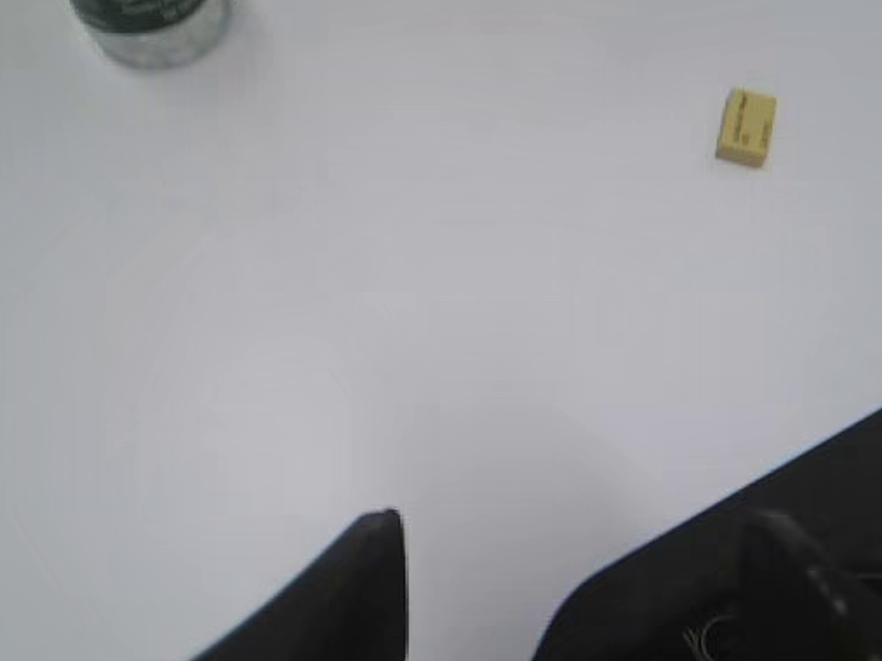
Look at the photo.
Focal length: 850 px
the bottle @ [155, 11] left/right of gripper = left
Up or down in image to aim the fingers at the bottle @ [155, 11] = up
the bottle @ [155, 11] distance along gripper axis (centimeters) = 26.2
